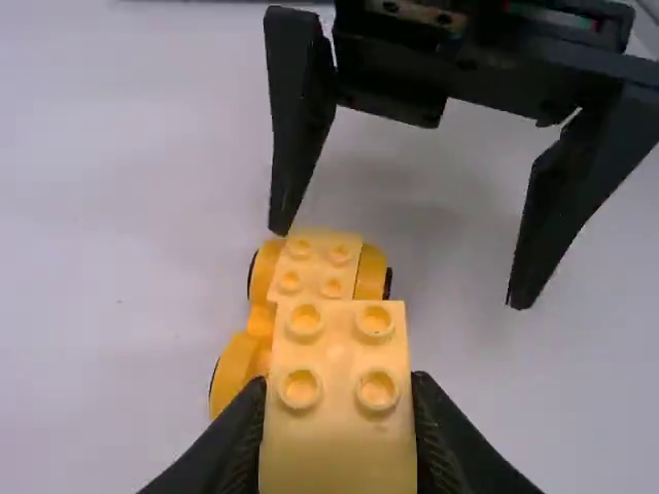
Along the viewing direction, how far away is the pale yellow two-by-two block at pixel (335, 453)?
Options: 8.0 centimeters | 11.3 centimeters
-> 8.0 centimeters
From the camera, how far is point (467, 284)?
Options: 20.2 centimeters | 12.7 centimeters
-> 20.2 centimeters
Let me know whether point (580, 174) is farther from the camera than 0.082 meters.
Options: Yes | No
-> Yes
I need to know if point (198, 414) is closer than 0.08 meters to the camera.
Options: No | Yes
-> No
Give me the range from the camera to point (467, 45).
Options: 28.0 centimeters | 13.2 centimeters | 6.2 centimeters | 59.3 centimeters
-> 13.2 centimeters
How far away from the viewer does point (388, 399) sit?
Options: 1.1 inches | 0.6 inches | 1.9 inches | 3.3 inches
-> 3.3 inches
